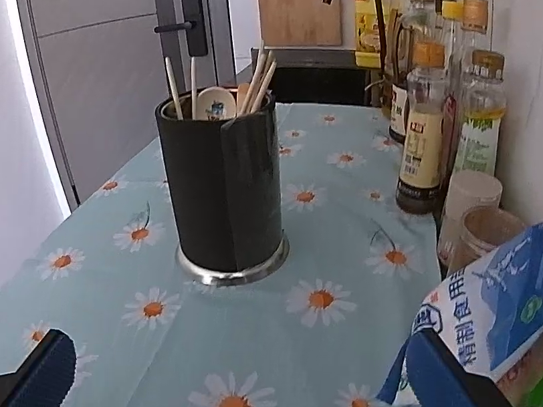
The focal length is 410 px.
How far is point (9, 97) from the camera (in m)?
1.520
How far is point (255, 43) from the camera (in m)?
1.269
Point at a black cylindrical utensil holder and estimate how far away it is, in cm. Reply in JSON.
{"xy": [222, 168], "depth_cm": 33.3}
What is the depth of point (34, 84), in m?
1.599
